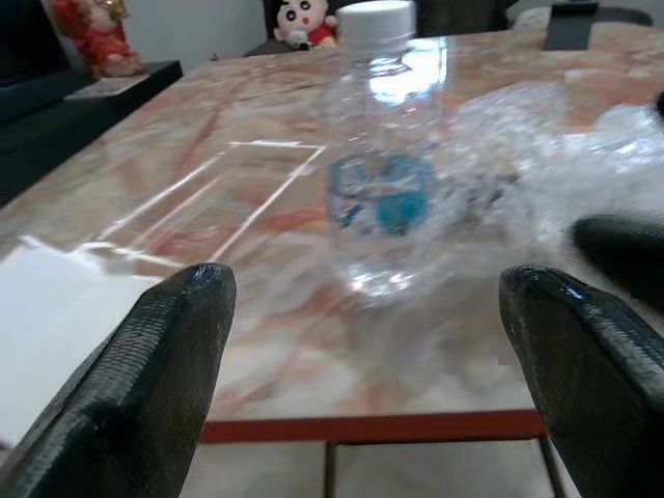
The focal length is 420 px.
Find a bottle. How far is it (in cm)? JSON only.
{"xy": [381, 103], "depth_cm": 17.6}
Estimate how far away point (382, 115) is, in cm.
17.7
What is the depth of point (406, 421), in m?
0.17
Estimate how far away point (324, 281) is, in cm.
24.5
